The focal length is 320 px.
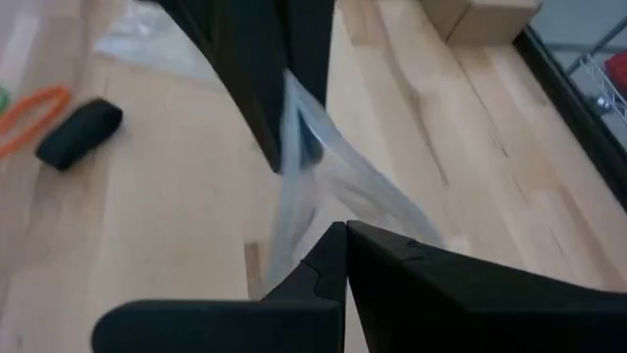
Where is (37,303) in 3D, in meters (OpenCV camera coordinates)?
(-0.160, 0.072, 0.181)

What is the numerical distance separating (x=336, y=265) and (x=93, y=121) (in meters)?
0.229

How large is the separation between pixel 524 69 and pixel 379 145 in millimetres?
250

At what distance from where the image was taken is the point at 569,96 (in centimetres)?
35.2

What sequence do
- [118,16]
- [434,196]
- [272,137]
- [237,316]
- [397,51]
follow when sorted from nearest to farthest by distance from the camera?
[237,316]
[272,137]
[434,196]
[118,16]
[397,51]

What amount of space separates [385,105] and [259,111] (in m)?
0.259

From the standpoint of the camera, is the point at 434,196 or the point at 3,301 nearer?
the point at 3,301

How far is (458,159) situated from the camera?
11.66 inches

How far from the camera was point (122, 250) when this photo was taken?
20.3cm

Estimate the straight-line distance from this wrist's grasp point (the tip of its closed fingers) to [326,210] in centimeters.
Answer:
13.5

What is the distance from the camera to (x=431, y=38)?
0.381 metres

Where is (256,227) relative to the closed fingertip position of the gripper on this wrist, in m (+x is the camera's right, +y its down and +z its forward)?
(-0.053, 0.017, 0.118)

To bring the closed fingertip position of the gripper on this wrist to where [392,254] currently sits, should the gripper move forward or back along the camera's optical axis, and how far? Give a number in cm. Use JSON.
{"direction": "back", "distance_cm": 4.1}

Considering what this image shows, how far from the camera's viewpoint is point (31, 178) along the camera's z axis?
0.701 ft

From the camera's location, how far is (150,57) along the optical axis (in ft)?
0.927

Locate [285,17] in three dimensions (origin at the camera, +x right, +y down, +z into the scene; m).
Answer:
(-0.007, -0.036, 0.070)

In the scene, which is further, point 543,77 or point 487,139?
point 543,77

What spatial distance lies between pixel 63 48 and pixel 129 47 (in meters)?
0.052

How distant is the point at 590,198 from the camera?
1.001 feet

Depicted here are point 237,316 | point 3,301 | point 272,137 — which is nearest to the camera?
point 237,316

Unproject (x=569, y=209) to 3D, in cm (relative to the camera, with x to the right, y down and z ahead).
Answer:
(23.9, 2.9, 29.4)

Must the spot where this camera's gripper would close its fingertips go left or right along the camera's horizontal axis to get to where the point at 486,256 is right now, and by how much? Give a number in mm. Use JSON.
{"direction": "right", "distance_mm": 127}

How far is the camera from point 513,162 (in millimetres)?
309

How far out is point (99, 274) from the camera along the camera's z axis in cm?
19.4

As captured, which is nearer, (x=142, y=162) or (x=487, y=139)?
(x=142, y=162)

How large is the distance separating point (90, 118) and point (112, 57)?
0.280 ft

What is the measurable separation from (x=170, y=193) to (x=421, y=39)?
32.7 centimetres
